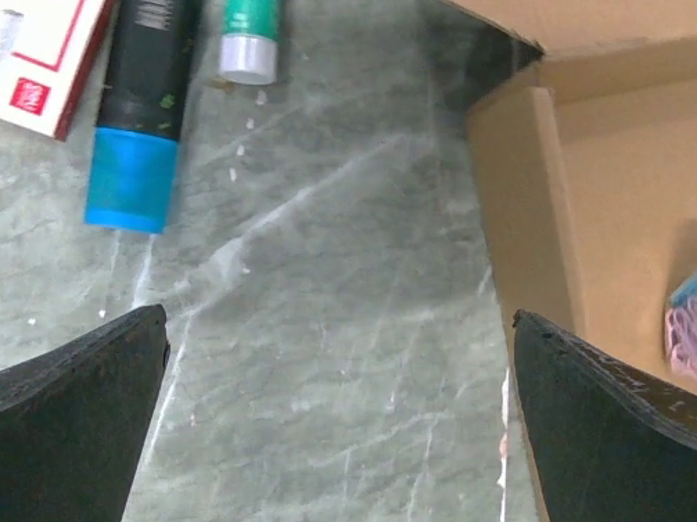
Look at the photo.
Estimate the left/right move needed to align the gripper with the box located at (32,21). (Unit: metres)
Approximately 0.099m left.
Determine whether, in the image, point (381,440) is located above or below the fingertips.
Point (381,440) appears below the fingertips in the image.
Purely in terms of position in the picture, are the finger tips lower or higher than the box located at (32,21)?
The finger tips are lower in the picture.
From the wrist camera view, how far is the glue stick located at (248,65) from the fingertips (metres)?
0.098m in a straight line.
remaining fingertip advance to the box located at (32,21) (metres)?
About 0.092m along the axis.
